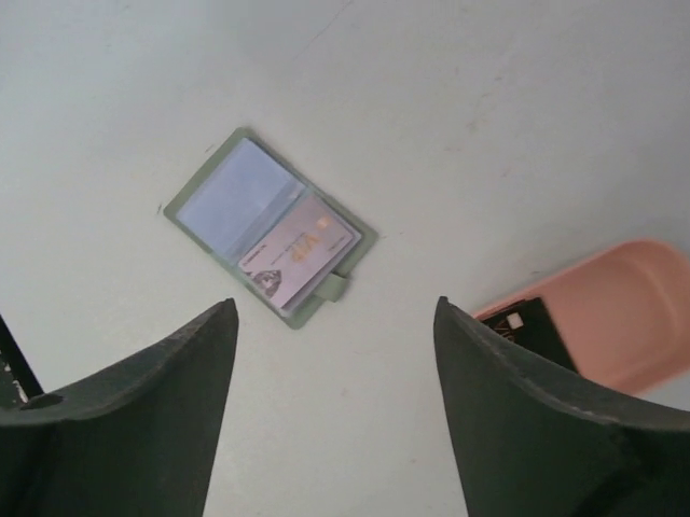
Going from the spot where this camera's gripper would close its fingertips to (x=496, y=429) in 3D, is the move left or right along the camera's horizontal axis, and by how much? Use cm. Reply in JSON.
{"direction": "right", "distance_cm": 3.4}

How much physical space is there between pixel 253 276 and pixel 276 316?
0.039m

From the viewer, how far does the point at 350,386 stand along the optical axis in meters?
0.378

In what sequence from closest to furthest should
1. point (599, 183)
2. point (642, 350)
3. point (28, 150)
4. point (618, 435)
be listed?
point (618, 435) → point (642, 350) → point (599, 183) → point (28, 150)

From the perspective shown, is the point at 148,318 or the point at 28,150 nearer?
the point at 148,318

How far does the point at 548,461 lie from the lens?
0.070 meters

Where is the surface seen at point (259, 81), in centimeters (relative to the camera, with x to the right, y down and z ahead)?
(-8.0, -16.4, 42.9)

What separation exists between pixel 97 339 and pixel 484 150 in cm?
37.3

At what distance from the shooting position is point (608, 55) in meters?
0.414

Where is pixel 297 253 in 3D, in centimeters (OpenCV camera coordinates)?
(-4.0, -0.4, 38.7)

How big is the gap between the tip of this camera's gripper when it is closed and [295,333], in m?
0.245

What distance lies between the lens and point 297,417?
1.234 feet

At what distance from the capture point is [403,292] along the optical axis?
0.388 m

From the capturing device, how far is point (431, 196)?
15.79 inches

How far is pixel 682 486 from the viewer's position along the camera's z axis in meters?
0.048

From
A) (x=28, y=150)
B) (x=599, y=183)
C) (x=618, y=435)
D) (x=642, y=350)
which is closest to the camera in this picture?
(x=618, y=435)

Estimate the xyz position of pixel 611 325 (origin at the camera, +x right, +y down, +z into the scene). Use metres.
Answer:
(0.213, 0.054, 0.372)

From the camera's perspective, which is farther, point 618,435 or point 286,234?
point 286,234

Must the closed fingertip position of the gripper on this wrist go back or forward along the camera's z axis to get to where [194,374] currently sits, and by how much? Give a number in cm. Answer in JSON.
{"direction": "back", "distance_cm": 4.5}

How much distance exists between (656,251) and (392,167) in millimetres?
217

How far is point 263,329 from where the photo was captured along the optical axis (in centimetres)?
38.9

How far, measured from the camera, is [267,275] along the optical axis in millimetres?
385

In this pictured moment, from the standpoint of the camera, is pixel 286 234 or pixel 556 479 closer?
pixel 556 479

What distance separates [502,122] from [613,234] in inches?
5.23

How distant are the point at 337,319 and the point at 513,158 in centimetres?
20.5

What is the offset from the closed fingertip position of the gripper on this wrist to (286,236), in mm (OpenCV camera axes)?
(-46, -36, 242)

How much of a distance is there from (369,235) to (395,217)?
27 millimetres
